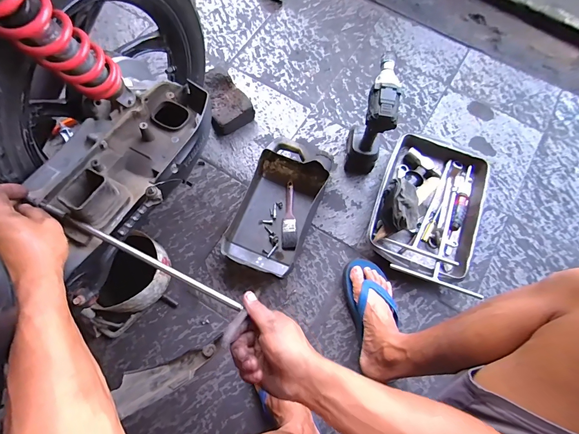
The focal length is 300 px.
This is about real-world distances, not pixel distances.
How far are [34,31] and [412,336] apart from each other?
26.53 inches

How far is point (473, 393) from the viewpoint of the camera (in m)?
0.391

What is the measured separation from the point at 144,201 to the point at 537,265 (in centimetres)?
88.5

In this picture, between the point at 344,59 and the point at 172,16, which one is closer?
the point at 172,16

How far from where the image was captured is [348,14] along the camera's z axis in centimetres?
99.4

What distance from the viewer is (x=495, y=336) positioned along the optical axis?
15.97 inches

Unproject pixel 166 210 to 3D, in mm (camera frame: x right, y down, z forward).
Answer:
(-311, -16, 769)

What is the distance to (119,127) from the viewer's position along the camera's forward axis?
0.464 meters

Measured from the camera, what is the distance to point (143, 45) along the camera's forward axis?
600 mm

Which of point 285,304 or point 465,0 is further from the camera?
point 465,0

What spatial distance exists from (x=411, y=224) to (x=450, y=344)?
30.5 cm

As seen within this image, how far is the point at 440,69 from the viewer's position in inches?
36.27

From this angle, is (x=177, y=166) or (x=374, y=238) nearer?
(x=177, y=166)

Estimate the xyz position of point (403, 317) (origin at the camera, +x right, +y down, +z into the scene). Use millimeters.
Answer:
(265, 232, 704)

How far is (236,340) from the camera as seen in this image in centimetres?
36.3

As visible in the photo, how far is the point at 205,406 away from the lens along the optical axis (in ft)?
2.101

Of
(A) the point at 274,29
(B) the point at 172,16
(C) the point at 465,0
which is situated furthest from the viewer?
(C) the point at 465,0

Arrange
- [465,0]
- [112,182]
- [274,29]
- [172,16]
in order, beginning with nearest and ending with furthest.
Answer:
[112,182] < [172,16] < [274,29] < [465,0]

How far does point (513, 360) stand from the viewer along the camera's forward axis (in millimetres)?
371

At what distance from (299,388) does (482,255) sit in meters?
0.619

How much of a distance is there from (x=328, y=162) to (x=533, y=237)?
552 millimetres

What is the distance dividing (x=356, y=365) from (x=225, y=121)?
666mm

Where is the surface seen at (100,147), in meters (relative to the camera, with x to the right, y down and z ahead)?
(-0.276, -0.102, 0.443)
